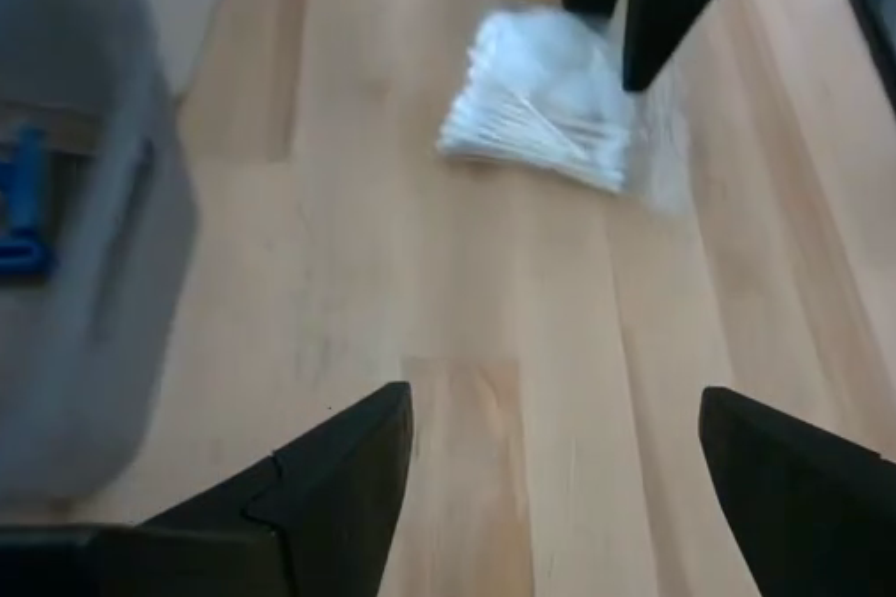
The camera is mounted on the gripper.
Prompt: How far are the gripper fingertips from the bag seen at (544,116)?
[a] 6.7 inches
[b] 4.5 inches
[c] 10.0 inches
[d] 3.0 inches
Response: a

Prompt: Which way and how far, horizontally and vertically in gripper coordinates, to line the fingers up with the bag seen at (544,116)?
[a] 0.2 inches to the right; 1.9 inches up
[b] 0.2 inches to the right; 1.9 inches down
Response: a

